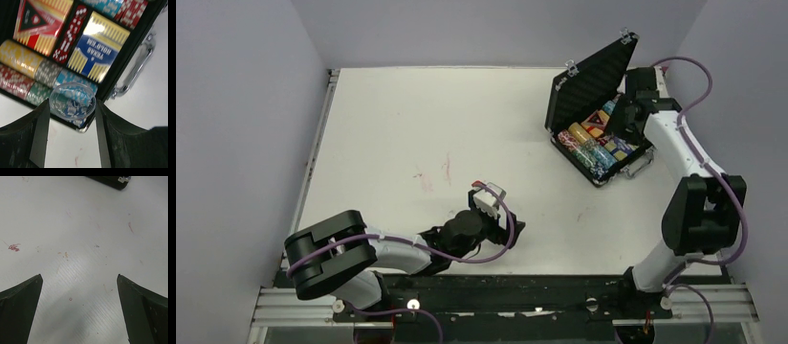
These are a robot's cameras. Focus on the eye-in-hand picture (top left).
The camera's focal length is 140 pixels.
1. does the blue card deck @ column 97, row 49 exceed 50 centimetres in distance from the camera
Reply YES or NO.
NO
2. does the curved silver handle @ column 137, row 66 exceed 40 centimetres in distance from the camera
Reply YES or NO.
NO
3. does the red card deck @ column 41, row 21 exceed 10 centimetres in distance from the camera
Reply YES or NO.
YES
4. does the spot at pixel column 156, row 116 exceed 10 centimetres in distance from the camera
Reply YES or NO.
YES
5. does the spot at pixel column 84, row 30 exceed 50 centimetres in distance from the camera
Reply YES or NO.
NO
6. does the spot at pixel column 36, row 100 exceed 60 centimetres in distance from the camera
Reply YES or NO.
NO
